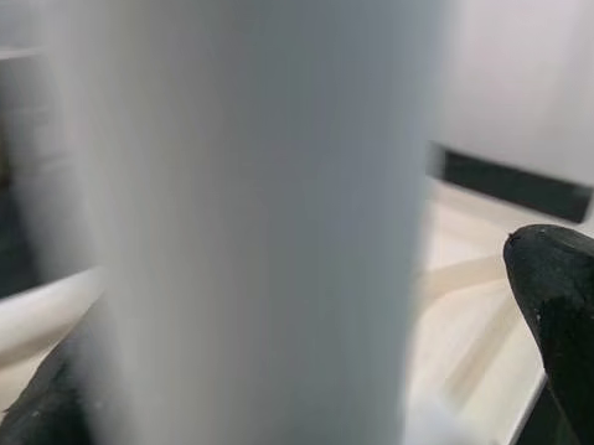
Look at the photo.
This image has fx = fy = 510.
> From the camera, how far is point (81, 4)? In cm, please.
Roughly 4.6 cm.
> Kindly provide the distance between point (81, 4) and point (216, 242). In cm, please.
Just about 2.5 cm.
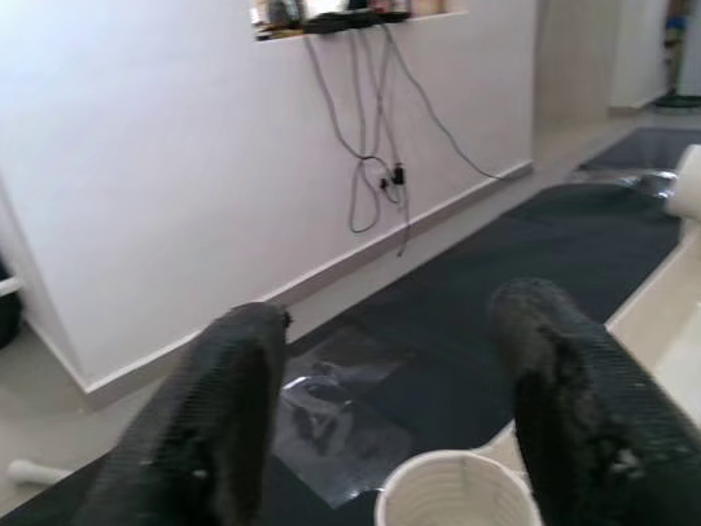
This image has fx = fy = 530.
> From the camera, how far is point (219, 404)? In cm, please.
Roughly 6.9 cm.
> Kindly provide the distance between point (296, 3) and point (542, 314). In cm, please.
Just about 172.2 cm.
